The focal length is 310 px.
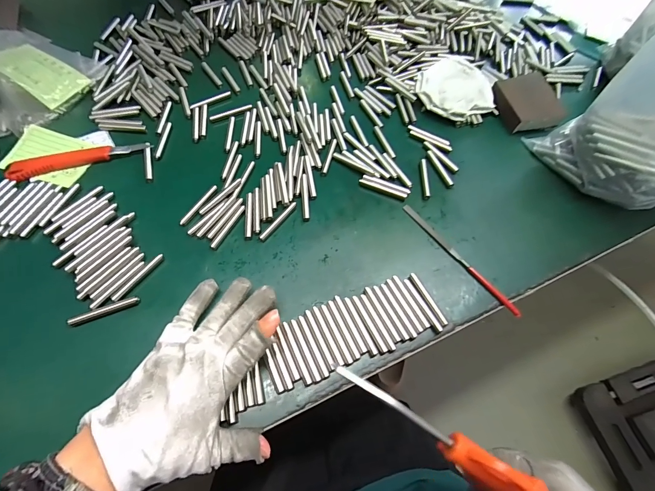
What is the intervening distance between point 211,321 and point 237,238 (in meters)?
0.10

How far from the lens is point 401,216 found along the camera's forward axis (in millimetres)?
360

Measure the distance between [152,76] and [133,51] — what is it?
64 millimetres

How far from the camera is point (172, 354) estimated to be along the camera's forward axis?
0.827 feet

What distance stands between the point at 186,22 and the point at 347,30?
0.26 meters

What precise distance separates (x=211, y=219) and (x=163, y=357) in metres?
0.15

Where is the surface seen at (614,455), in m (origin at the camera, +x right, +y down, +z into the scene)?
(0.783, 0.574, 0.858)

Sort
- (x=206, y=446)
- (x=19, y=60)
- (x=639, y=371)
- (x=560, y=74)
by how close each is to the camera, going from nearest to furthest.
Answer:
(x=206, y=446)
(x=19, y=60)
(x=560, y=74)
(x=639, y=371)

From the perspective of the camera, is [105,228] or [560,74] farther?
[560,74]

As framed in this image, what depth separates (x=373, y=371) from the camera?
0.28 meters

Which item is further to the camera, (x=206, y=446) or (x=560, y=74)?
(x=560, y=74)

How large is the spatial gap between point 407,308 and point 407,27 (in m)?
0.47

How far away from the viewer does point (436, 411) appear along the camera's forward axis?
4.126ft

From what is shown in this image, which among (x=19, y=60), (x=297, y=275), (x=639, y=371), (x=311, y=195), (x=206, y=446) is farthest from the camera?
(x=639, y=371)

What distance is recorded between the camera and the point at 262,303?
0.27m

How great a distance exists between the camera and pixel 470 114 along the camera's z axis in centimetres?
43.6

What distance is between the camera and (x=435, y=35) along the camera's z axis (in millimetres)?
530

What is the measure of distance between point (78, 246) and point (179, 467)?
23.3 cm

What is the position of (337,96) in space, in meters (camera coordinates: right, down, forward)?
(0.014, -0.212, 0.449)

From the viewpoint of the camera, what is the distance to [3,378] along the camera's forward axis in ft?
0.98

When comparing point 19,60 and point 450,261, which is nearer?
point 450,261

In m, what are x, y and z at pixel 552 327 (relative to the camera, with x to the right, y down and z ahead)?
(0.932, 0.341, 1.307)

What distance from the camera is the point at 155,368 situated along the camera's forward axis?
0.24 meters
